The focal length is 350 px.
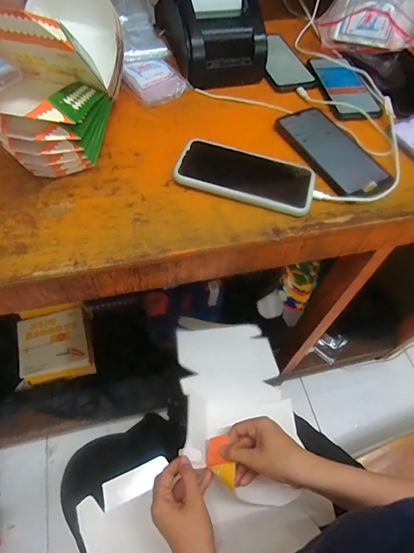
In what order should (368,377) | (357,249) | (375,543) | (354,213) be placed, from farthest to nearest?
(368,377) > (357,249) > (354,213) > (375,543)

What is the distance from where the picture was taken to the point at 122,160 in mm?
457

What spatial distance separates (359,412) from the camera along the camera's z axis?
1.143 m

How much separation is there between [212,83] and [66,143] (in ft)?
0.908

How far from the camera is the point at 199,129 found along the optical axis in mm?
508

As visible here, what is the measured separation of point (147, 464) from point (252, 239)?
364 mm

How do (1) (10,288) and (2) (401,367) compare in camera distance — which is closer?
(1) (10,288)

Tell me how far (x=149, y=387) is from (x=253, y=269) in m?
0.684

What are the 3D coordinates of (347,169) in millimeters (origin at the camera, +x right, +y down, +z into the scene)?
(186, -142, 461)

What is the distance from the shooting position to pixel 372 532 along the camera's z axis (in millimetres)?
264

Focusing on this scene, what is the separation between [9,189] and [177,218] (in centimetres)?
20.7

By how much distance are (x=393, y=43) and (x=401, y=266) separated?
669 mm

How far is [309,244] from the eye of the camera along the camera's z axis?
1.406ft

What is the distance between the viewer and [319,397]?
114.7cm

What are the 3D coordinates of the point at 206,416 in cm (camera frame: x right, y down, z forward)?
(0.0, 20.7, 51.8)

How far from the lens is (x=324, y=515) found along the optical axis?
1.477 feet

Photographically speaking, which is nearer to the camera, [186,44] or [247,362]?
[186,44]

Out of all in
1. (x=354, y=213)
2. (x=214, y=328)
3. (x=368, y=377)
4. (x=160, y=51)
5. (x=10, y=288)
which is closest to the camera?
(x=10, y=288)

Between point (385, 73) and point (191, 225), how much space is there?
0.557 meters

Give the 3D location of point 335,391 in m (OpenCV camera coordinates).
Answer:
(0.424, 0.381, 1.156)

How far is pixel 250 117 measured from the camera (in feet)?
1.732

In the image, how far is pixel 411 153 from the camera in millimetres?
486
